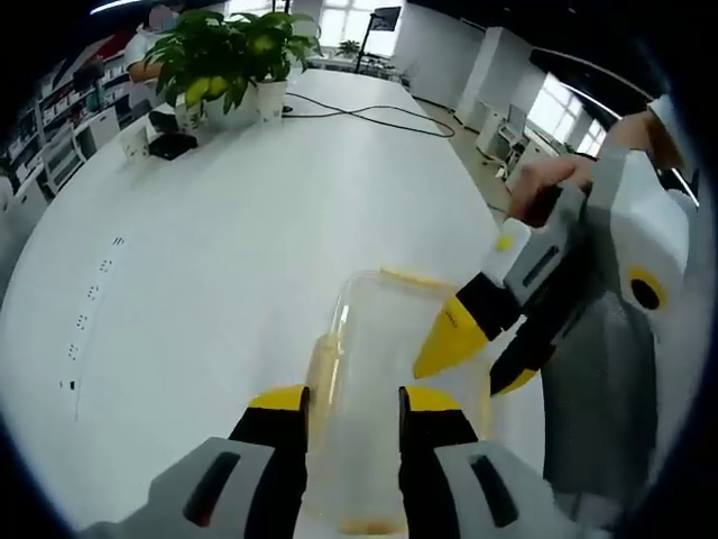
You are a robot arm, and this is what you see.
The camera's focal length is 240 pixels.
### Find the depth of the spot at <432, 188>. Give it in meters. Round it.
0.39m

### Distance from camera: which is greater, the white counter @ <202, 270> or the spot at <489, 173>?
the spot at <489, 173>

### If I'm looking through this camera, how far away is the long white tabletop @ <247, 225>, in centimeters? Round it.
26cm

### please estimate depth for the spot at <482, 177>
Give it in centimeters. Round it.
236cm

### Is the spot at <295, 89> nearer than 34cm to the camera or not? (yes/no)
no

